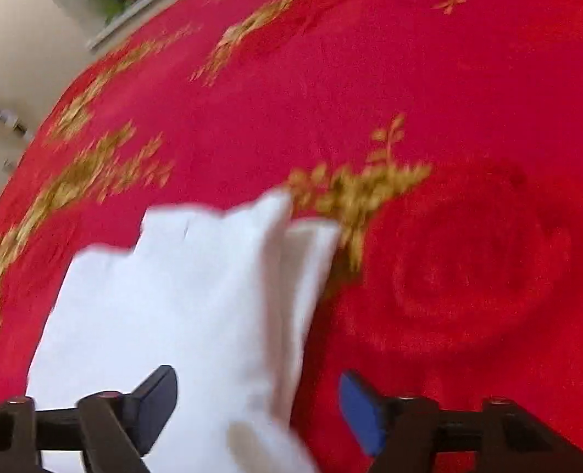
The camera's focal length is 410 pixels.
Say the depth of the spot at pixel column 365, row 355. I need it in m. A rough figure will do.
About 0.22 meters.
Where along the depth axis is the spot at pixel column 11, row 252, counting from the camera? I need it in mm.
Close to 666 millimeters.
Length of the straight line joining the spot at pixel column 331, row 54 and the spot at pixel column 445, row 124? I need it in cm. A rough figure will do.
23 centimeters or so.
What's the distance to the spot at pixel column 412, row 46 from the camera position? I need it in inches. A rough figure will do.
Around 16 inches.
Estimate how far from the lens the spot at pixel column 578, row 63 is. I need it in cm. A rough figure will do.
Somewhere near 28 centimeters.
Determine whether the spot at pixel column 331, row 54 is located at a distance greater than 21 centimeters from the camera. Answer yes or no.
yes
